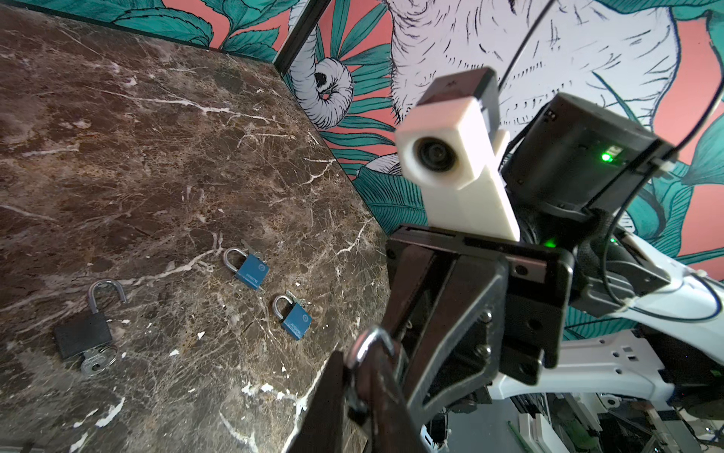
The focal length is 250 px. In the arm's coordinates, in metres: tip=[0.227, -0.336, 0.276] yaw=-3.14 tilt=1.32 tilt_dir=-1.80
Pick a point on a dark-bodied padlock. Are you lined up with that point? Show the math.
Dark-bodied padlock: pixel (84, 337)
Spot straight below the gripper: (352, 365)
Offset right in the image: about -0.094 m
Offset up in the image: about 0.058 m
Image right, in the arm's axes = (cos(yaw), sin(yaw)) = (cos(-3.14), sin(-3.14)) = (-1.000, -0.002)
Image up, in the arm's axes = (-sin(yaw), cos(yaw)) = (0.002, -1.000)
Move = offset right * image right + offset up * image up = -0.094 * (-1.000, -0.002) + 0.058 * (0.002, -1.000) = (0.094, -0.058) m
Goal = tip + move = (0.227, -0.336) + (0.094, -0.058) = (0.321, -0.394) m
Distance to move = sqrt(0.094^2 + (-0.058)^2) = 0.110 m
Lined up (within 0.02 m)? 0.110 >= 0.02, so no
